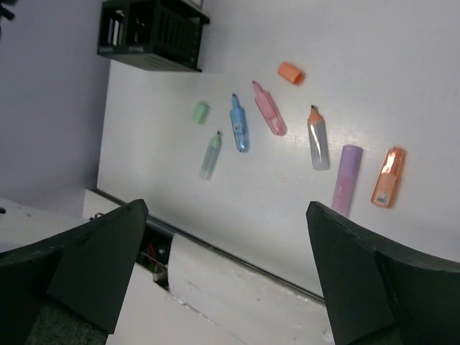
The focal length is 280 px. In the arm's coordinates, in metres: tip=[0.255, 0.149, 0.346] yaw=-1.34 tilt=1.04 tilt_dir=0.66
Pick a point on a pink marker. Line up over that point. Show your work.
Pink marker: pixel (267, 107)
Spot straight below the gripper: (363, 188)
Offset right in the picture: about -0.151 m
Offset up in the picture: about 0.139 m
Picture right, in the arm's axes = (cos(yaw), sin(yaw)) = (cos(-1.34), sin(-1.34)) = (0.229, -0.973)
Picture up, in the arm's axes = (-sin(yaw), cos(yaw)) = (0.973, 0.229)
Move = offset right * picture right + offset up * picture up = -0.151 * (0.229, -0.973) + 0.139 * (0.973, 0.229) = (0.101, 0.179) m
Goal = tip + move = (0.255, 0.149) + (0.101, 0.179) = (0.356, 0.328) m
Distance to move = sqrt(0.101^2 + 0.179^2) = 0.206 m
Lined up already (within 0.02 m)? 0.206 >= 0.02, so no
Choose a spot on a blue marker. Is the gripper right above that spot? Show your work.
Blue marker: pixel (237, 114)
Spot straight below the gripper: (363, 188)
Offset right in the picture: about -0.214 m
Offset up in the picture: about 0.134 m
Picture right, in the arm's axes = (cos(yaw), sin(yaw)) = (cos(-1.34), sin(-1.34)) = (0.229, -0.973)
Picture up, in the arm's axes = (-sin(yaw), cos(yaw)) = (0.973, 0.229)
Move = offset right * picture right + offset up * picture up = -0.214 * (0.229, -0.973) + 0.134 * (0.973, 0.229) = (0.081, 0.239) m
Goal = tip + move = (0.255, 0.149) + (0.081, 0.239) = (0.336, 0.388) m
Distance to move = sqrt(0.081^2 + 0.239^2) = 0.252 m
Lined up (within 0.02 m)? 0.252 >= 0.02, so no
